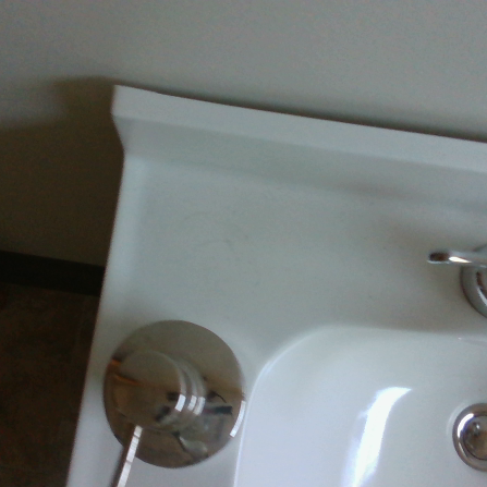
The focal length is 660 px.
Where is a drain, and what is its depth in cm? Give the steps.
Position in the image: (485, 435)
Edges: (485, 403), (485, 470)
Size in pixels = 470 - 403 = 67 px
Real size ≈ 5.4 cm
Distance = focal length * real size / size in pixels = 660 * 5.4 / 67 = 53.2 cm
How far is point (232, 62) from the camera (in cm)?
38.0
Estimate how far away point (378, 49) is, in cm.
34.8
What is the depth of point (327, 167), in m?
0.429
